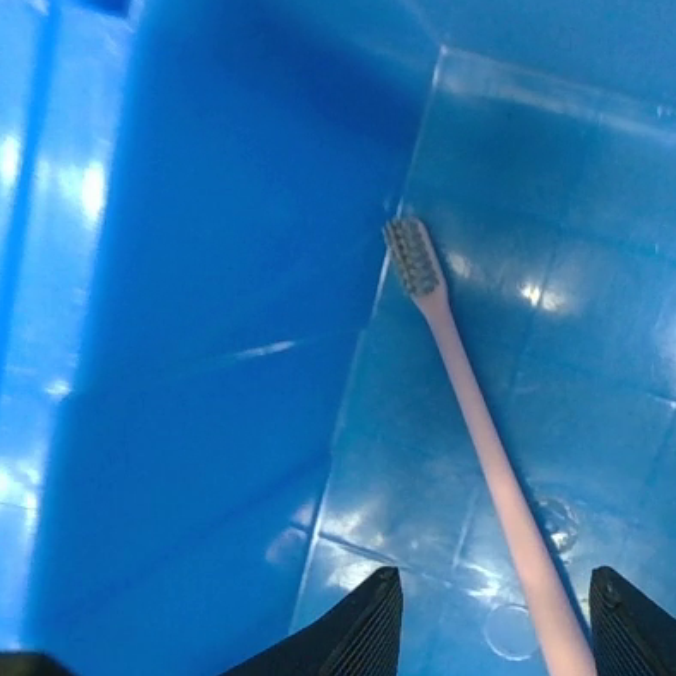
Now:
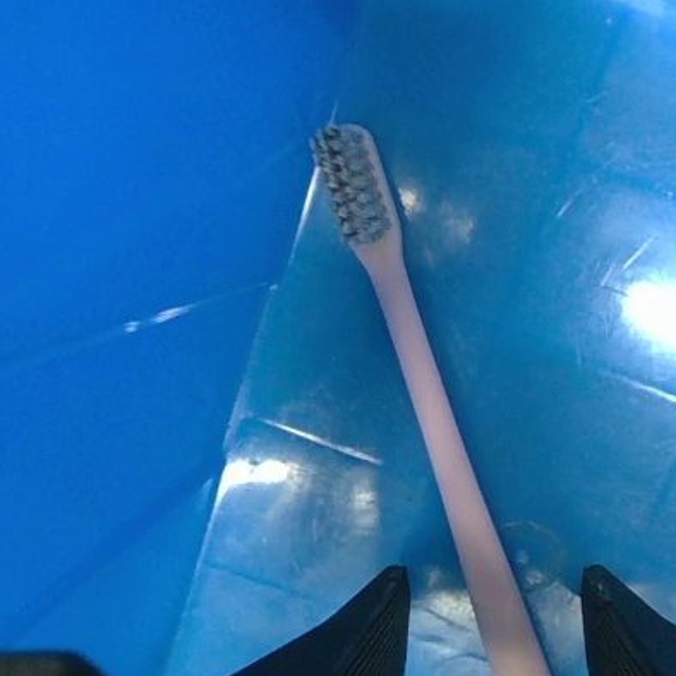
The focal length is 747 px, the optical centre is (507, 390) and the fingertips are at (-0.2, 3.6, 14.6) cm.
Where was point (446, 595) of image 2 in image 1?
[494, 553]
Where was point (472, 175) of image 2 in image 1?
[494, 245]
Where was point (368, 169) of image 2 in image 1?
[421, 245]
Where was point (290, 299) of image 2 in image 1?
[374, 339]
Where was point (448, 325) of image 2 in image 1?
[484, 352]
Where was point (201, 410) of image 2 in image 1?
[315, 418]
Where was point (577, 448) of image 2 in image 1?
[586, 440]
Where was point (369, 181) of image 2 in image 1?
[423, 253]
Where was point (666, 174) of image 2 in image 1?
[632, 234]
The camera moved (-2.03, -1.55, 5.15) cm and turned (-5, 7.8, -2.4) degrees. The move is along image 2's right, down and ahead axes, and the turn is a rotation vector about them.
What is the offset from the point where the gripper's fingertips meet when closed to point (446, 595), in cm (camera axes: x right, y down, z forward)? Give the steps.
Match in image 1: (494, 553)
Lens distortion: small
With the camera's turn undone = (494, 553) rotated by (5, -7.8, 2.4) degrees = (387, 484)
Parallax in y = 484 - 595 = -111 px
Pixels from centre = 484 - 390 = 94 px
Depth = (focal length · move down - pixels from centre · move ahead) / parallax = (747 · (-1.55) - 94 · 5.15) / (-111) = (-1157.85 - 484.1) / (-111) = -1641.95 / (-111) = 14.8 cm
Right of the camera = (x - centre x) · depth / focal length = (446 - 507) · 14.8 / 747 = -1.2 cm
Down from the camera = (y - centre y) · depth / focal length = (595 - 390) · 14.8 / 747 = 4.1 cm
Offset = (right, down, depth) - fingertips = (-1.2, 4.1, 14.8) - (-0.2, 3.6, 14.6) = (-1.0, 0.5, 0.2) cm
Is that point where the fingertips would close? yes
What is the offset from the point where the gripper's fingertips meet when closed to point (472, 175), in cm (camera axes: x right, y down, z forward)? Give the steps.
Match in image 1: (494, 245)
Lens distortion: small
With the camera's turn undone = (494, 245) rotated by (5, -7.8, 2.4) degrees = (398, 171)
Parallax in x = 398 - 472 = -74 px
Pixels from centre = 398 - 507 = -109 px
Depth = (focal length · move right - pixels from centre · move ahead) / parallax = (747 · (-2.03) - (-109) · 5.15) / (-74) = (-1516.41 - (-561.35)) / (-74) = -955.06 / (-74) = 12.9 cm
Right of the camera = (x - centre x) · depth / focal length = (472 - 507) · 12.9 / 747 = -0.6 cm
Down from the camera = (y - centre y) · depth / focal length = (175 - 390) · 12.9 / 747 = -3.7 cm
Offset = (right, down, depth) - fingertips = (-0.6, -3.7, 12.9) - (-0.2, 3.6, 14.6) = (-0.4, -7.3, -1.7) cm
Is that point where the fingertips would close? no
